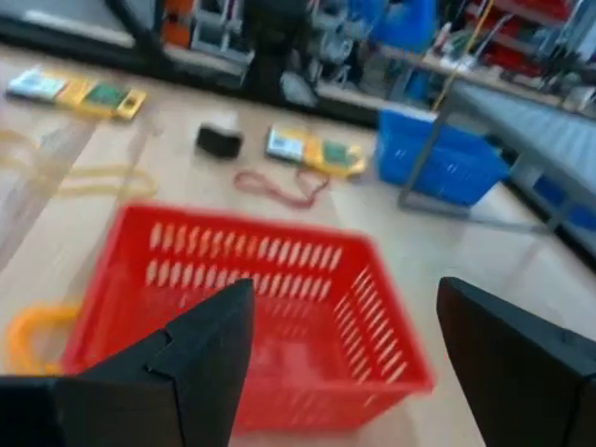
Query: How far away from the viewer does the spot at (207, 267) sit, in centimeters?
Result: 25 centimeters
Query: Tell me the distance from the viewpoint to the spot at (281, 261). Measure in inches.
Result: 10 inches
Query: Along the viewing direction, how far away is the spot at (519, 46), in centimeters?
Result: 362 centimeters
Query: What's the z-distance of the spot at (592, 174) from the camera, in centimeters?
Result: 25 centimeters
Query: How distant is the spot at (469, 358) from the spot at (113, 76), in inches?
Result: 22 inches
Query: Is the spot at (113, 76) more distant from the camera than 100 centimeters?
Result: no
